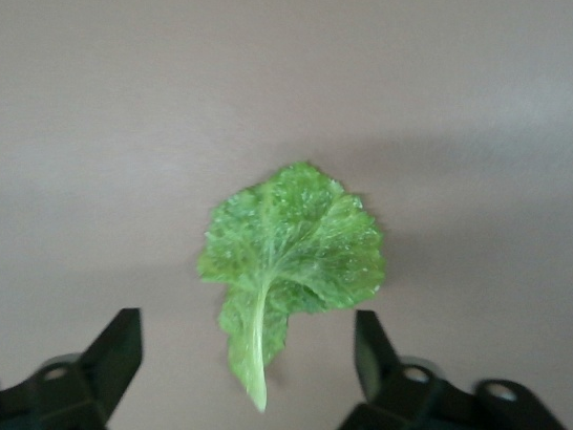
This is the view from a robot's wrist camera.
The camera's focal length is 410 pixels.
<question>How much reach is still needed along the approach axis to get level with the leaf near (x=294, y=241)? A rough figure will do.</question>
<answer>12 centimeters</answer>
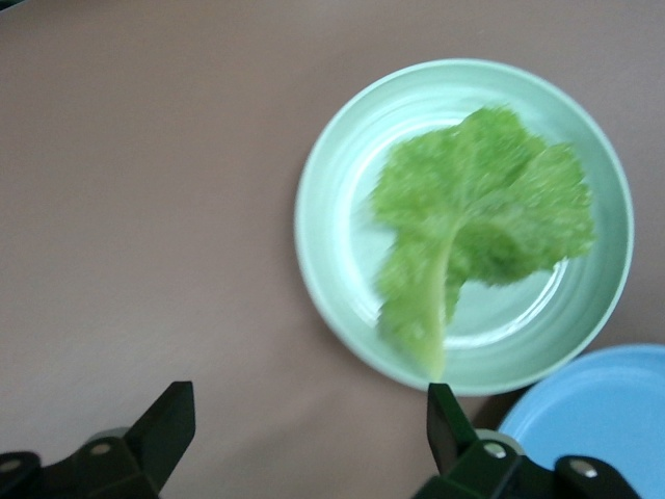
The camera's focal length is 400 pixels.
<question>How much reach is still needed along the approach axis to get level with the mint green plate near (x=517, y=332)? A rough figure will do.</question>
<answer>8 centimeters</answer>
